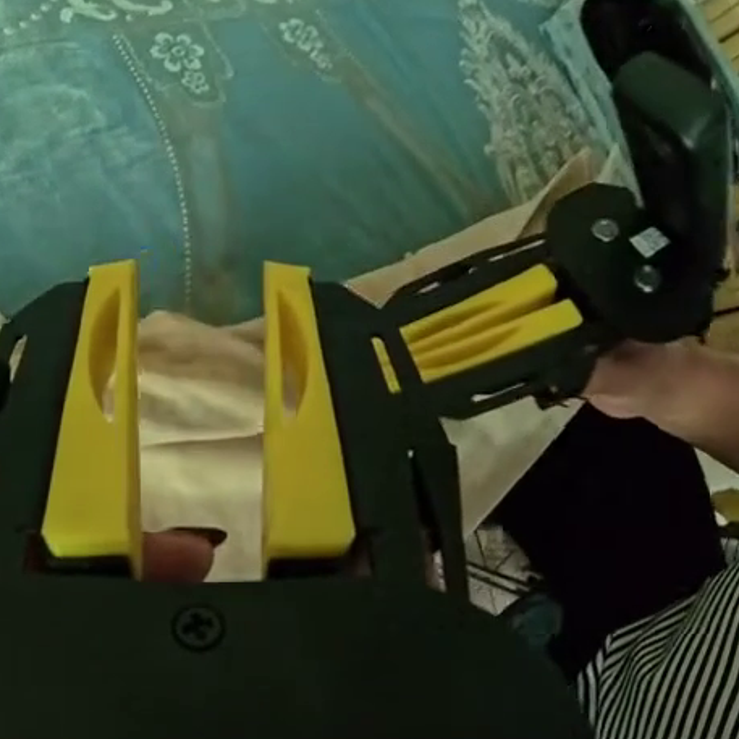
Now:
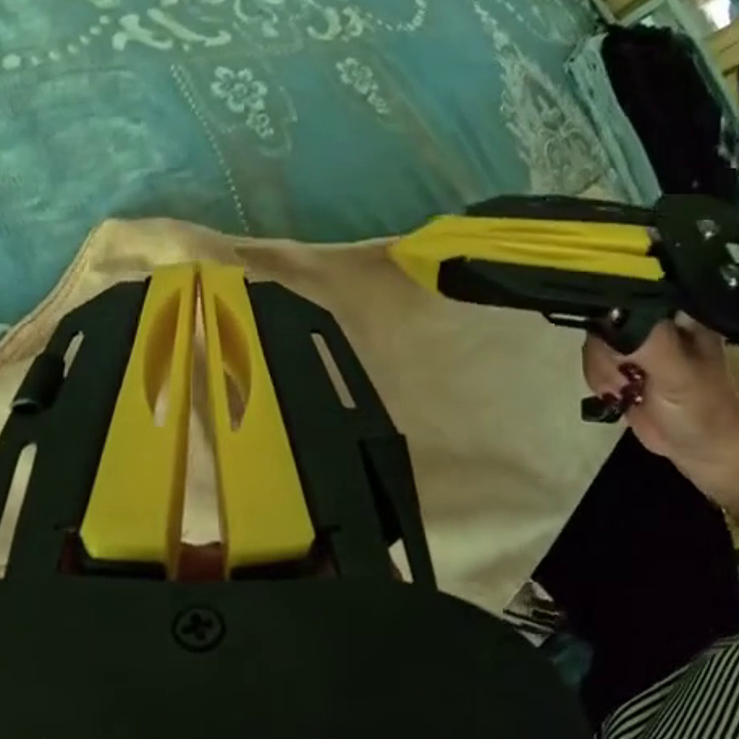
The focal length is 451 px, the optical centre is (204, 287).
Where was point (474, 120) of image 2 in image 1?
[427, 74]
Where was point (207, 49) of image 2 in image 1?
[149, 17]
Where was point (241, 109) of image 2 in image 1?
[178, 69]
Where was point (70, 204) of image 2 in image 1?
[17, 158]
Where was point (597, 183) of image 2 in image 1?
[570, 141]
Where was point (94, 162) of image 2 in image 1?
[40, 121]
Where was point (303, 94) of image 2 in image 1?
[241, 53]
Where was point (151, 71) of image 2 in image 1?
[94, 40]
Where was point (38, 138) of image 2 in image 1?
out of view
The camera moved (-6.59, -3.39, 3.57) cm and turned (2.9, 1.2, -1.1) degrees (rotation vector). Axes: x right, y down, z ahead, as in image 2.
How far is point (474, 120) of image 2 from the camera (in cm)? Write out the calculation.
Match in image 1: (427, 74)
Lens distortion: too large to triangulate
Depth ≈ 53.6 cm
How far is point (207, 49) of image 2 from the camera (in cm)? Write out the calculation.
Match in image 1: (149, 17)
Lens distortion: too large to triangulate
Depth ≈ 40.9 cm
